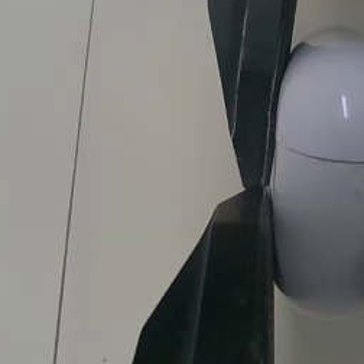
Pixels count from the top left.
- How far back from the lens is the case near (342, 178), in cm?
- It's 7.6 cm away.
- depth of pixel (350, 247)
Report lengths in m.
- Pixel (350, 247) sits about 0.079 m away.
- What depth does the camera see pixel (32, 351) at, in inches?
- It's about 9.8 in away.
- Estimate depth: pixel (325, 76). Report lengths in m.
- I'd say 0.077 m.
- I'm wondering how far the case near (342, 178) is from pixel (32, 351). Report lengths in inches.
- Roughly 8.0 in in a straight line.
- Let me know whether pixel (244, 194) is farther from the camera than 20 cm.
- No
